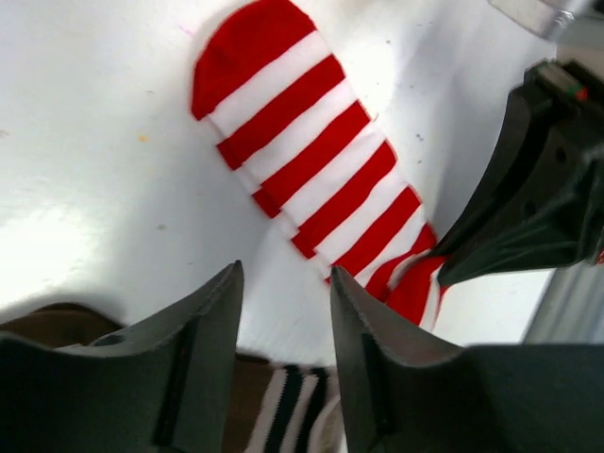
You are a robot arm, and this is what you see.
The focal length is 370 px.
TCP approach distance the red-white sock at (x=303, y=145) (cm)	8
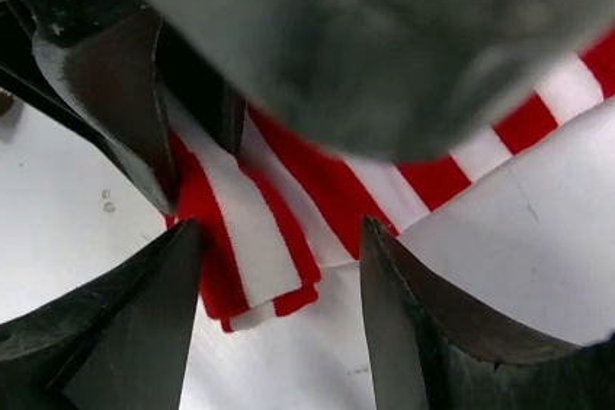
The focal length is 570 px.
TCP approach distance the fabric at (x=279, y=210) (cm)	1
